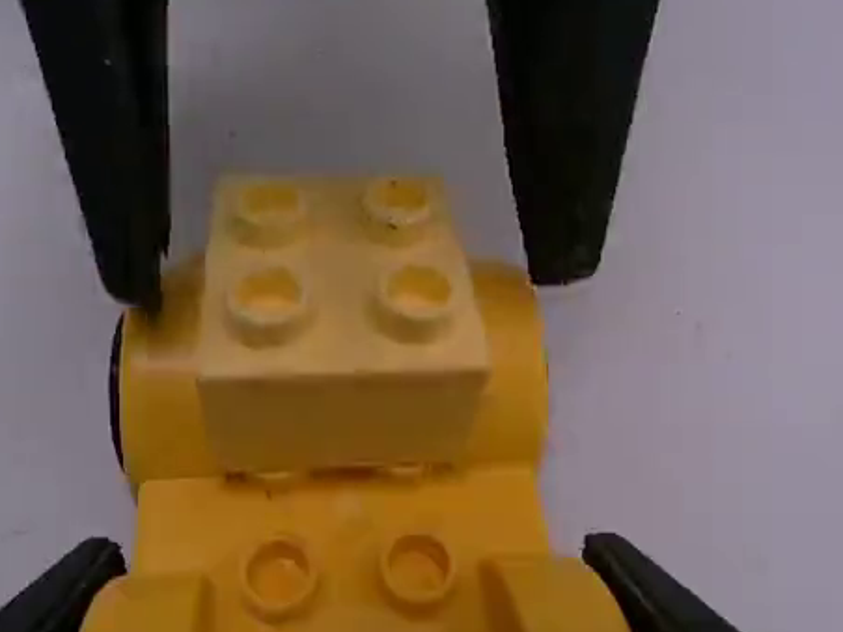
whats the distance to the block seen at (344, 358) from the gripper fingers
3.3 cm
